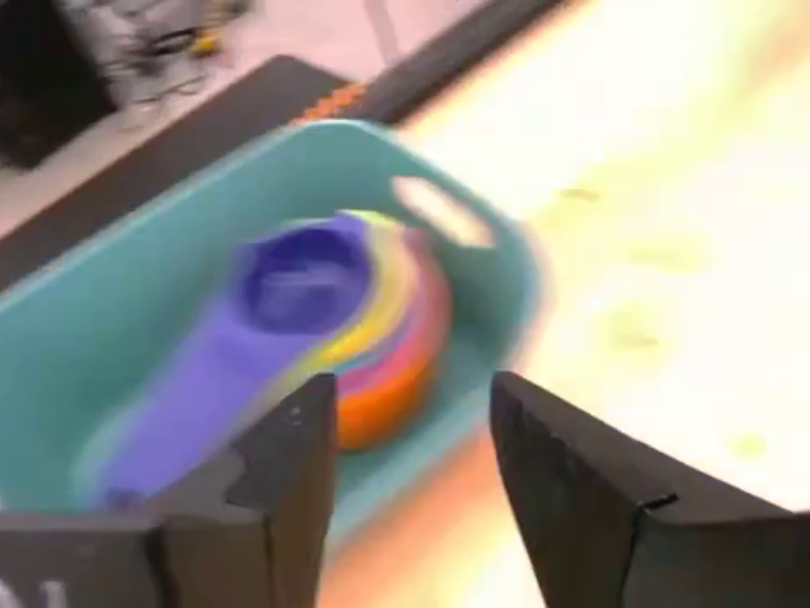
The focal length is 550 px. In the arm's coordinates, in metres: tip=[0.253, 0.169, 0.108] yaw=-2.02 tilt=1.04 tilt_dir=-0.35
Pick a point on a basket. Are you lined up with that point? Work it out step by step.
Basket: pixel (75, 338)
Where the gripper would land if it went straight down: (451, 567)
Offset right in the image ≈ -0.157 m
Offset up in the image ≈ 0.091 m
Image right, in the arm's axes = (cos(yaw), sin(yaw)) = (cos(-2.02), sin(-2.02)) = (-0.434, -0.901)
Image up, in the arm's axes = (-sin(yaw), cos(yaw)) = (0.901, -0.434)
Move = offset right × image right + offset up × image up = -0.157 × (-0.434, -0.901) + 0.091 × (0.901, -0.434) = (0.150, 0.102) m
Target = tip + move = (0.253, 0.169) + (0.150, 0.102) = (0.403, 0.271) m
Length of the move = √(0.150² + 0.102²) = 0.181 m
Lined up (within 0.02 m)? 0.181 ≥ 0.02, so no
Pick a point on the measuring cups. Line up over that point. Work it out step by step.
Measuring cups: pixel (346, 321)
Where the gripper would land if it went straight down: (451, 567)
Offset right in the image ≈ -0.029 m
Offset up in the image ≈ 0.074 m
Image right, in the arm's axes = (cos(yaw), sin(yaw)) = (cos(-2.02), sin(-2.02)) = (-0.434, -0.901)
Image up, in the arm's axes = (-sin(yaw), cos(yaw)) = (0.901, -0.434)
Move = offset right × image right + offset up × image up = -0.029 × (-0.434, -0.901) + 0.074 × (0.901, -0.434) = (0.079, -0.006) m
Target = tip + move = (0.253, 0.169) + (0.079, -0.006) = (0.332, 0.163) m
Length of the move = √(0.079² + (-0.006)²) = 0.079 m
Lined up already (within 0.02 m)? 0.079 ≥ 0.02, so no
